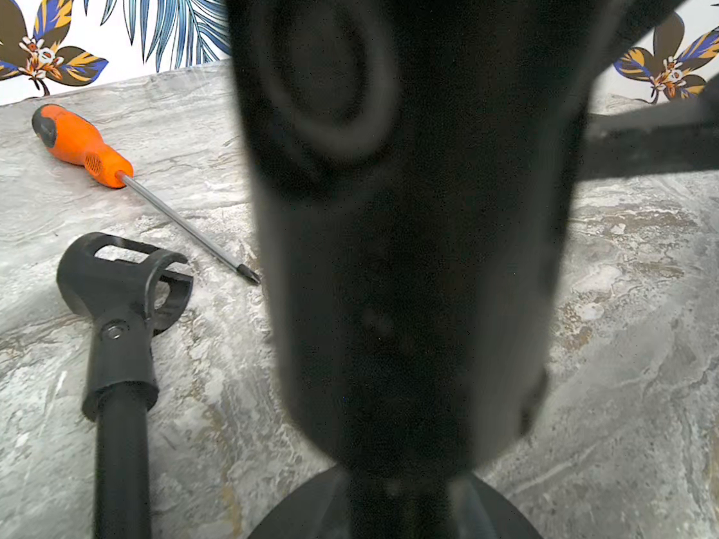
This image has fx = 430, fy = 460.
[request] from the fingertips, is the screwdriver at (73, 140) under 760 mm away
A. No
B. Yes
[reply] B. Yes
